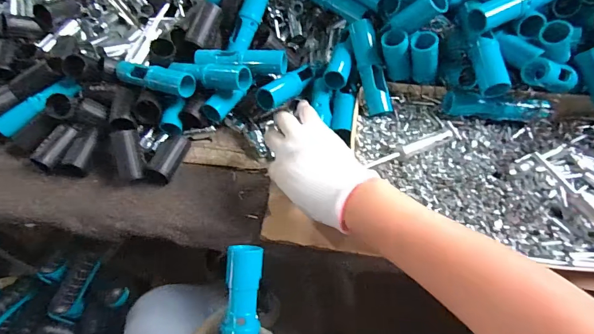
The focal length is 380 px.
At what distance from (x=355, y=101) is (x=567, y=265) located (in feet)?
0.924

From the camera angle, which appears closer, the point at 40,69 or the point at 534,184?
the point at 534,184

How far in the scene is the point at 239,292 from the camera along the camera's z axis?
312 mm

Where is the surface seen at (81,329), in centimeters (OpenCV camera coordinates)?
(-34.0, 25.6, 58.7)

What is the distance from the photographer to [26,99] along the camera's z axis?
51.9cm

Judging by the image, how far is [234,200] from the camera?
46.8 cm

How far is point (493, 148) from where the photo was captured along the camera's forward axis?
0.454m

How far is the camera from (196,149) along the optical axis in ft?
1.694

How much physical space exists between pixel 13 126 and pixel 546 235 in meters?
0.669

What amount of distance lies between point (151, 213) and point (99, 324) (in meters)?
0.276

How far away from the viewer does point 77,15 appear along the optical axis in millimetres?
606

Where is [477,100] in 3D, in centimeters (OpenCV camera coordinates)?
(21.7, -8.0, 46.4)

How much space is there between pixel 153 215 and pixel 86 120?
16.3 cm

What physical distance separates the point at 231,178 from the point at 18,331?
0.446 meters

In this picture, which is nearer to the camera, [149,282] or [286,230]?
[286,230]

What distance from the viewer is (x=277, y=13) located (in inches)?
22.03

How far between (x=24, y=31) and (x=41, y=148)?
0.646 feet

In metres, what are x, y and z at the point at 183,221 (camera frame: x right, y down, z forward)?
(-0.139, 0.067, 0.459)

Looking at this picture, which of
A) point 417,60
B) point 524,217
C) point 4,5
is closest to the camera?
point 524,217

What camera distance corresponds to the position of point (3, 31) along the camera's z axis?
1.787 ft

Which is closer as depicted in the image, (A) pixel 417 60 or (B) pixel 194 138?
(A) pixel 417 60

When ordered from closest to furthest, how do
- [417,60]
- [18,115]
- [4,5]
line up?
1. [417,60]
2. [18,115]
3. [4,5]

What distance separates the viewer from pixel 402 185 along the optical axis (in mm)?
412
